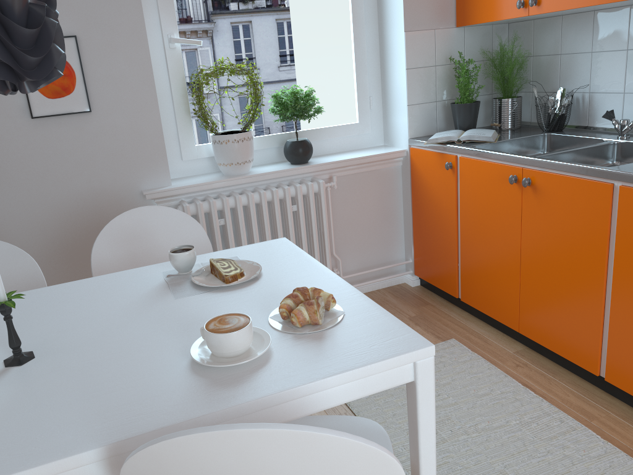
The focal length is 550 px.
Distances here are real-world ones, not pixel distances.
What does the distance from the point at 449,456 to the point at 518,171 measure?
3.79 feet

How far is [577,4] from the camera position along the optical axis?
2204mm

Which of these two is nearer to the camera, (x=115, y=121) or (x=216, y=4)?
(x=115, y=121)

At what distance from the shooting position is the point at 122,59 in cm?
244

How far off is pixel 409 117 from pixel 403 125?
6cm

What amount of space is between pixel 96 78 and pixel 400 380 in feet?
6.58

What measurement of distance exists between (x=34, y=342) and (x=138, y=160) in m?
1.49

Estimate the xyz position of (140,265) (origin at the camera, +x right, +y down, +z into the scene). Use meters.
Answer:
(-0.57, 0.12, 1.94)

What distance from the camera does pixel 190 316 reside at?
49.8 inches

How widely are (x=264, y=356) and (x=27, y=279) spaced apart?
1.12 meters

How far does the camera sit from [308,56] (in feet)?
9.61

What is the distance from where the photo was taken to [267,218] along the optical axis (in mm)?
2732

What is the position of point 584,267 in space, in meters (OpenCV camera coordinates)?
(1.06, 0.13, 2.03)

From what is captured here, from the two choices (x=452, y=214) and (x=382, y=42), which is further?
(x=382, y=42)

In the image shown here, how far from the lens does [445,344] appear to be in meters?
2.53

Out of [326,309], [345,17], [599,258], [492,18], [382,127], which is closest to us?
[326,309]

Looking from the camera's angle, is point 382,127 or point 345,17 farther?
point 382,127

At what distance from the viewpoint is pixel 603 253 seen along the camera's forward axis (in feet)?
6.38

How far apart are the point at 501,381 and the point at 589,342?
37 cm

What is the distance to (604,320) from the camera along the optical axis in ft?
6.60

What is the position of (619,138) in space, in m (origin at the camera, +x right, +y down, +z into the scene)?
(1.39, -0.41, 2.39)

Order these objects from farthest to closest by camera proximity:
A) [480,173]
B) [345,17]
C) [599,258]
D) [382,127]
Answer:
[382,127]
[345,17]
[480,173]
[599,258]

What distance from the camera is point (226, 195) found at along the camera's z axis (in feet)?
9.05
